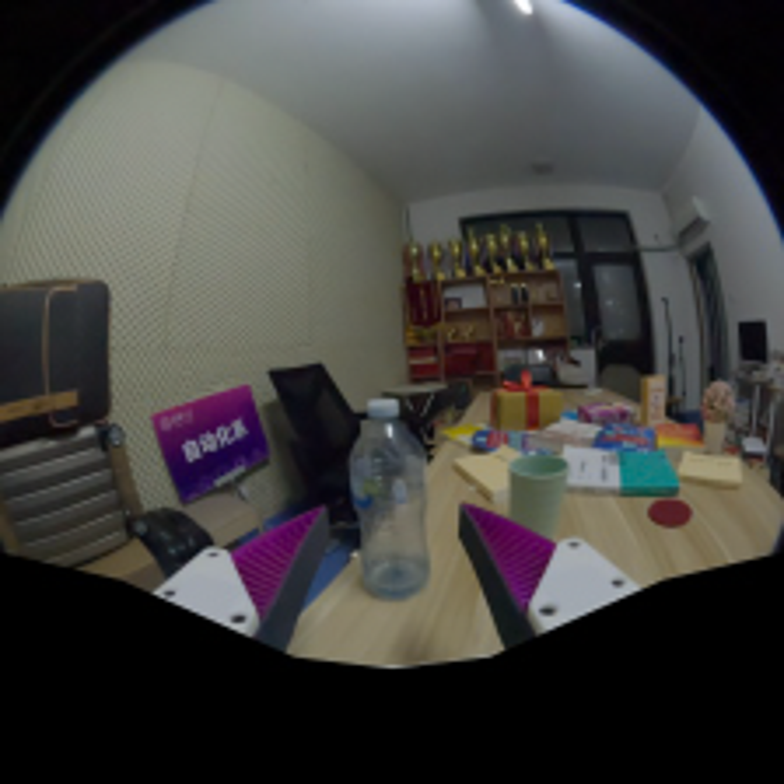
1. From this vantage point, how far off is the white cap? Roughly is fine. Answer in a sentence.
Seen from the camera, the white cap lies at a depth of 0.28 metres.
2. Determine the physical width of the bottle. Roughly is fine. Answer in a sentence.
The real-world width of the bottle is close to 0.07 metres.
3. Which sits in front relative to the camera, the small purple sign or the bottle? Answer in a sentence.
Of the small purple sign and the bottle, nearest the camera position is the bottle.
